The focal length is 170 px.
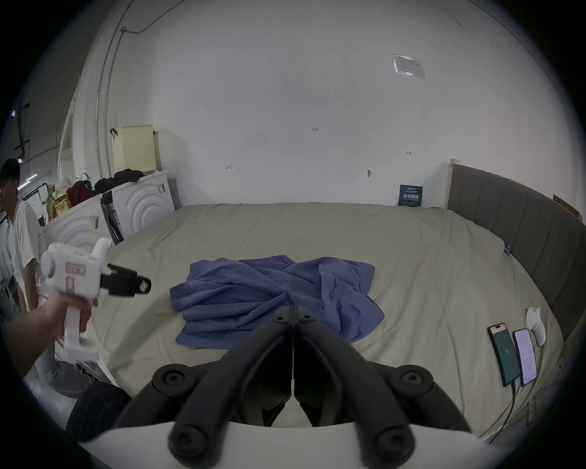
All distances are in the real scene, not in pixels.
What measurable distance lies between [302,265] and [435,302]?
34.9 centimetres

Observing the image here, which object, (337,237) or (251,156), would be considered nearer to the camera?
(337,237)

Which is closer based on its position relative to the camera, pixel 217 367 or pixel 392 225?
pixel 217 367

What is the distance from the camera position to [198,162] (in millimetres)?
1227

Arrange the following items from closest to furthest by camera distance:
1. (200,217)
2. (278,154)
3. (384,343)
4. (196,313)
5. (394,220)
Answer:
(384,343) → (196,313) → (394,220) → (200,217) → (278,154)

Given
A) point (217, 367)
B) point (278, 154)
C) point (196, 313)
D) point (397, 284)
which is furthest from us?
point (278, 154)

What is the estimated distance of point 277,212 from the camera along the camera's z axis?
0.95 meters

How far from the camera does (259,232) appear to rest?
715mm

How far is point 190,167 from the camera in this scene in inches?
49.71

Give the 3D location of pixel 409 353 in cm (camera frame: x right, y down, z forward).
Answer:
(21.1, 21.4, 21.8)

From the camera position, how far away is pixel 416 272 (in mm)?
398

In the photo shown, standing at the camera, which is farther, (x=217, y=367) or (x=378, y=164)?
(x=378, y=164)

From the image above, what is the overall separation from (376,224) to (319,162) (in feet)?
1.90

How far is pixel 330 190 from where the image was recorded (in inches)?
43.85

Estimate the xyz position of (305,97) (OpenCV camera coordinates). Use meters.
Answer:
(0.079, -0.869, 0.874)

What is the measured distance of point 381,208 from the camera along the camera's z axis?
91.4cm

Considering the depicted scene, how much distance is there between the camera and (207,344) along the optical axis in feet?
0.87

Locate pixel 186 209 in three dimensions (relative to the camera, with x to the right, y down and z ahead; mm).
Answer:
(-826, -198, 1175)

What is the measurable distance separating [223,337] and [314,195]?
1022 millimetres

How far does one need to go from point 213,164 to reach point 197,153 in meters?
0.20

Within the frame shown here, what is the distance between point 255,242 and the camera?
2.081 ft

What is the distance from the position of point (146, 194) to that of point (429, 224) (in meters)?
1.83

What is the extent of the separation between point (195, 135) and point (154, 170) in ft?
1.82
